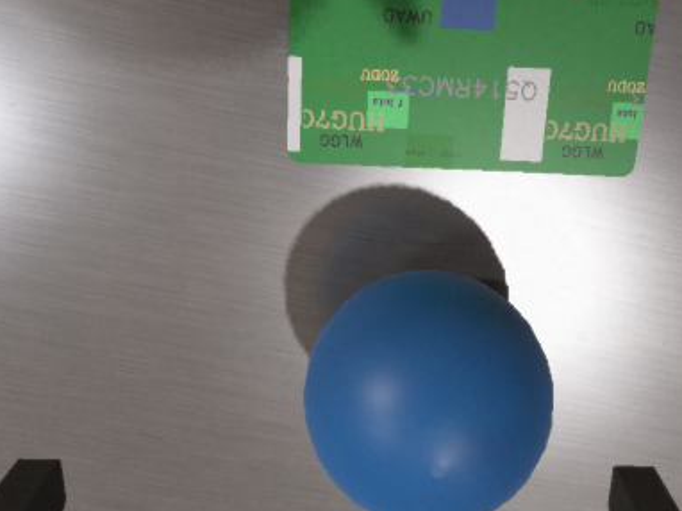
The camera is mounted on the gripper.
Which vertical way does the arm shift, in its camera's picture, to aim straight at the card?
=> up
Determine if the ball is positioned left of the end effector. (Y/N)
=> N.
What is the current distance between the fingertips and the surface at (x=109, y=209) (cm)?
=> 12.3
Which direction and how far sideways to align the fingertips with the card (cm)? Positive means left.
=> -2.5
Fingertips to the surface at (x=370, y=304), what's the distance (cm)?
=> 7.4
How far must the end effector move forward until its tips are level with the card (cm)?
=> 10.8
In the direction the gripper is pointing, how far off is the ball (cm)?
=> 5.2
